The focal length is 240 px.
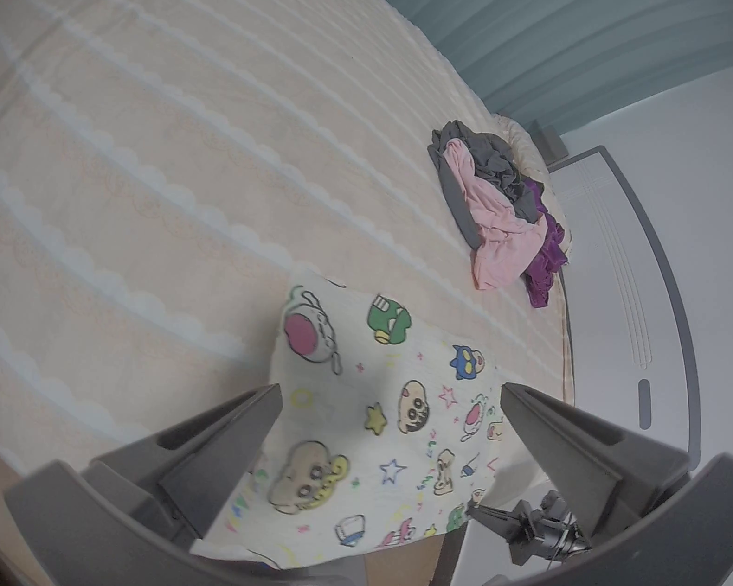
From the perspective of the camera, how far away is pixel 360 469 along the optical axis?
0.15 metres

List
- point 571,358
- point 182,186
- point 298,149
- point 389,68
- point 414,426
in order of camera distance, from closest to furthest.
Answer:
point 182,186 < point 414,426 < point 298,149 < point 389,68 < point 571,358

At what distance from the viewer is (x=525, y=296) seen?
1.682ft

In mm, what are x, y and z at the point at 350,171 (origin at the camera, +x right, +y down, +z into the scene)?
(-20, -134, 247)

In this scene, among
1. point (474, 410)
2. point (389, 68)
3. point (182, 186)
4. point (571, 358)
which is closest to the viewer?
point (182, 186)

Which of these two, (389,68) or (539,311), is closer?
(389,68)

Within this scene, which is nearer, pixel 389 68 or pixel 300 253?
pixel 300 253

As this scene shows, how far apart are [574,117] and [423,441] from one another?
1.90 m

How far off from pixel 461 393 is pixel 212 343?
9.00 inches

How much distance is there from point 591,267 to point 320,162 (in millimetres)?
1064

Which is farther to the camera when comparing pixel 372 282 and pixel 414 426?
pixel 372 282

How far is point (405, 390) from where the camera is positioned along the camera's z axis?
195 mm

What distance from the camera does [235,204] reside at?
6.65 inches

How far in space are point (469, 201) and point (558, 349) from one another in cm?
64.5

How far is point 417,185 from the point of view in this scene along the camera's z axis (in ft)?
1.05

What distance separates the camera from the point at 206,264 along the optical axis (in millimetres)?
151

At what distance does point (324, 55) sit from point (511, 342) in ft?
1.95

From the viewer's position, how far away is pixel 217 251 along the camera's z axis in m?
0.16

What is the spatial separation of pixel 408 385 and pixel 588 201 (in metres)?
1.26

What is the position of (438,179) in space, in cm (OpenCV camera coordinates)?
(12.0, -19.2, 36.8)

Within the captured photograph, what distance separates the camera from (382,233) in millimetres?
258

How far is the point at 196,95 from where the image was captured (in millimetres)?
151

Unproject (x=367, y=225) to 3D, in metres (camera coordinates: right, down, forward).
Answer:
(0.001, -0.071, 0.247)
